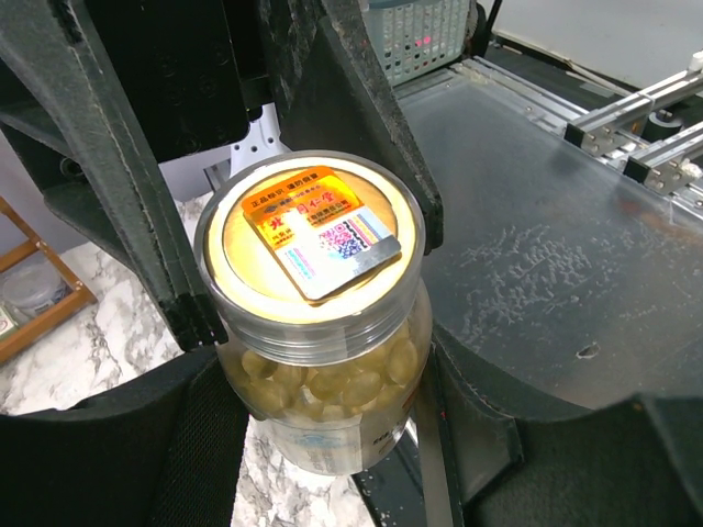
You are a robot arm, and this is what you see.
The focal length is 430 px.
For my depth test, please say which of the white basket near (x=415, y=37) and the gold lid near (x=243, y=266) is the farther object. white basket
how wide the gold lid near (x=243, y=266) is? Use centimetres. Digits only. 3
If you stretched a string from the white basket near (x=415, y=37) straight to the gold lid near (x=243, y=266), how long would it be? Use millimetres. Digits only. 851
